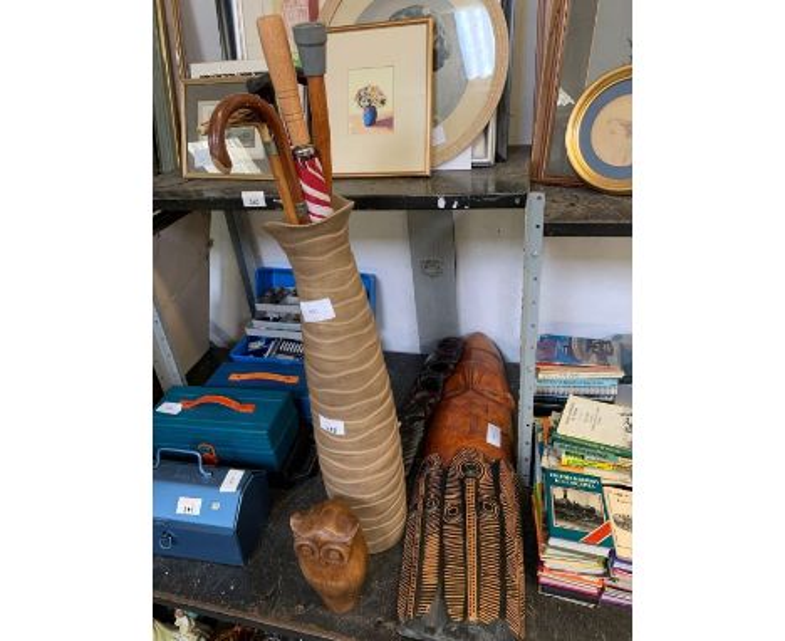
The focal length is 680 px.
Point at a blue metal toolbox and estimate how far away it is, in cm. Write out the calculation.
Position in the image: (228, 425)
Endpoints: (153, 416), (297, 430)
Size in pixels = √((297 − 153)² + (430 − 416)²) = 145 px
Physical size ≈ 29.6 cm
Depth = focal length × physical size ÷ size in pixels = 680 × 29.6 ÷ 145 = 138.8 cm
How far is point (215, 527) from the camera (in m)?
1.24
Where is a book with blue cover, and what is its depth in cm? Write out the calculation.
Position in the image: (577, 512)
Endpoints: (556, 470), (601, 556)
Size in pixels = √((601 − 556)² + (556 − 470)²) = 97 px
Physical size ≈ 17.3 cm
Depth = focal length × physical size ÷ size in pixels = 680 × 17.3 ÷ 97 = 121.3 cm
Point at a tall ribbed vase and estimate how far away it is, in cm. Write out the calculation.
Position in the image: (348, 378)
Endpoints: (314, 224), (384, 549)
Size in pixels = √((384 − 314)² + (549 − 224)²) = 332 px
Physical size ≈ 54.6 cm
Depth = focal length × physical size ÷ size in pixels = 680 × 54.6 ÷ 332 = 111.8 cm
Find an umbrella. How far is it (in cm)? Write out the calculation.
Position in the image: (294, 116)
Endpoints: (267, 15), (322, 218)
Size in pixels = √((322 − 267)² + (218 − 15)²) = 210 px
Physical size ≈ 28.9 cm
Depth = focal length × physical size ÷ size in pixels = 680 × 28.9 ÷ 210 = 93.6 cm
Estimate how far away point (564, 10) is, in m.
1.10
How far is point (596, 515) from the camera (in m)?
1.21
